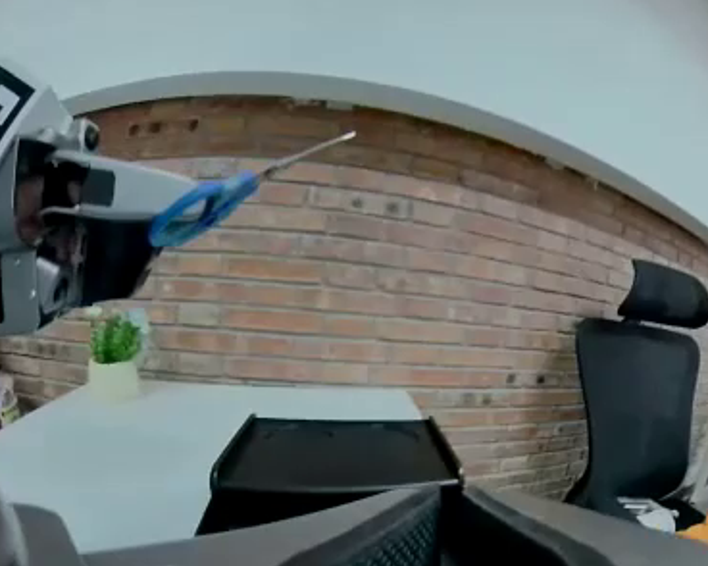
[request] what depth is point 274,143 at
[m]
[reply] 0.752m
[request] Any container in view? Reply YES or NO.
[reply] YES
